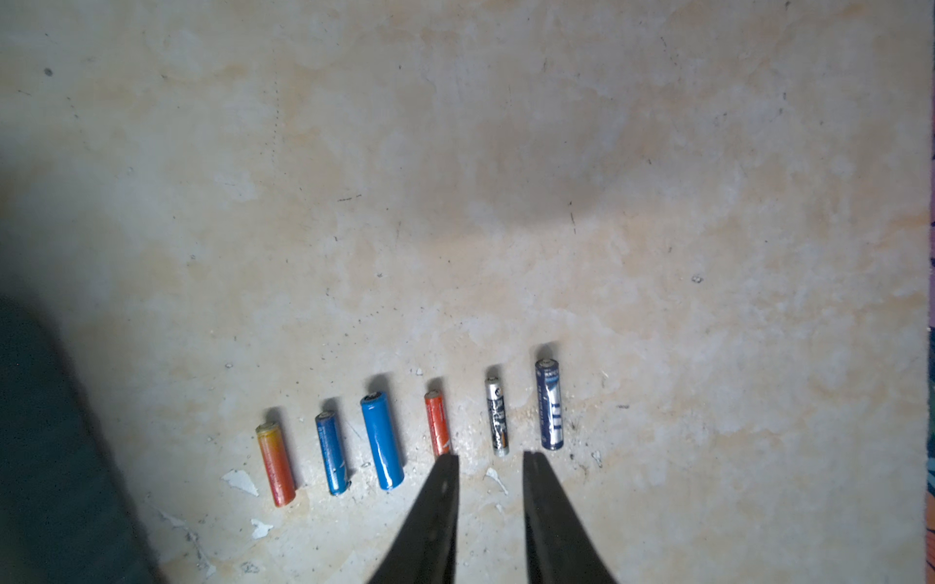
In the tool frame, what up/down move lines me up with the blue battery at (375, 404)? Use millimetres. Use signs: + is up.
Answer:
-44
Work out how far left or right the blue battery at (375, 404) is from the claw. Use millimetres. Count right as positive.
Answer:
-55
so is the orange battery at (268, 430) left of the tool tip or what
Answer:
Yes
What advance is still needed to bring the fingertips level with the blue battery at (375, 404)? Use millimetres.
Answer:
68
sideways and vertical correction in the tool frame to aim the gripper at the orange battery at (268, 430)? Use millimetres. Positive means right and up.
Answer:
(-112, -54)
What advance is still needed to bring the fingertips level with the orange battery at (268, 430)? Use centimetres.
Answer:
6
